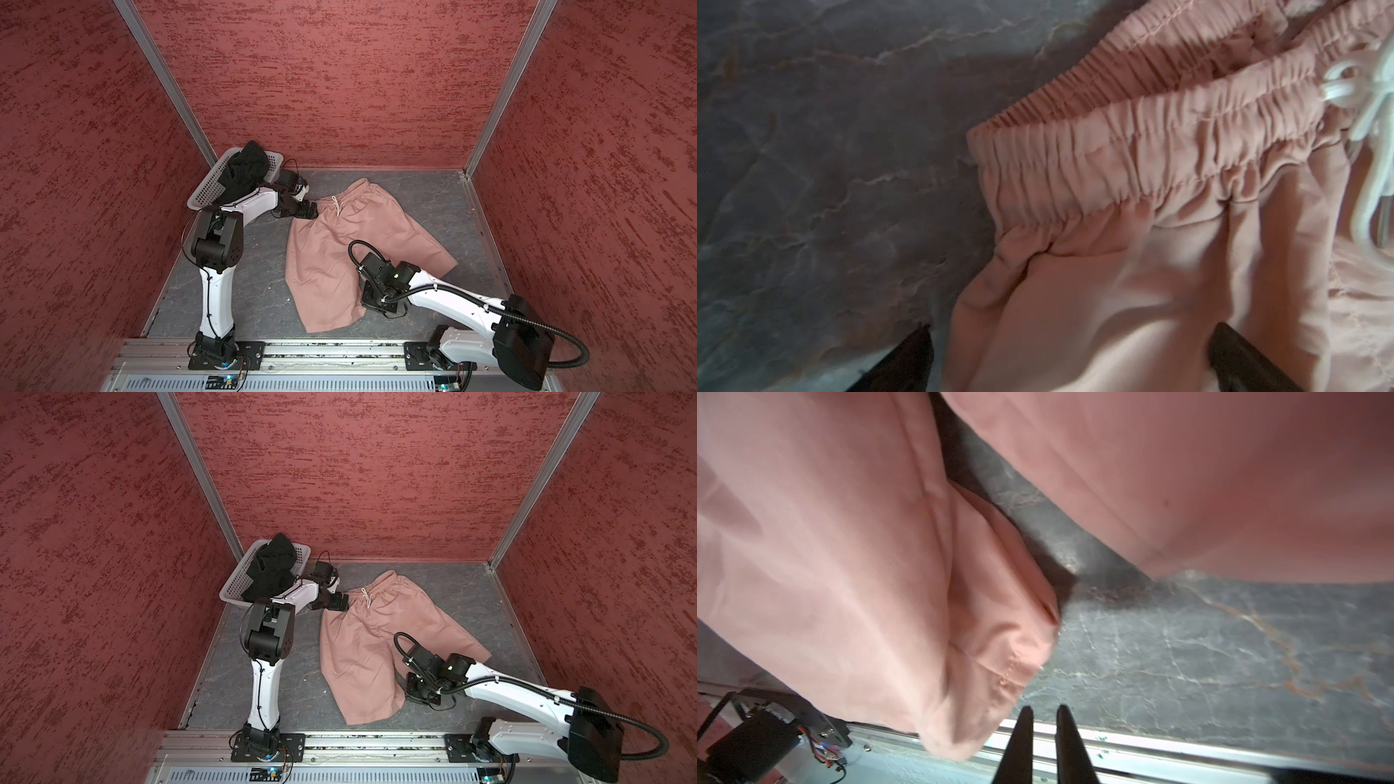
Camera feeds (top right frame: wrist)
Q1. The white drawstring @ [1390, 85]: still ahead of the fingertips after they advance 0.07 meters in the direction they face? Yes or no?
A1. No.

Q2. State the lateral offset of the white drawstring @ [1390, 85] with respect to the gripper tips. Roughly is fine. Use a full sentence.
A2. Compared with the fingertips, the white drawstring @ [1390, 85] sits off to the side by 0.11 meters to the right.

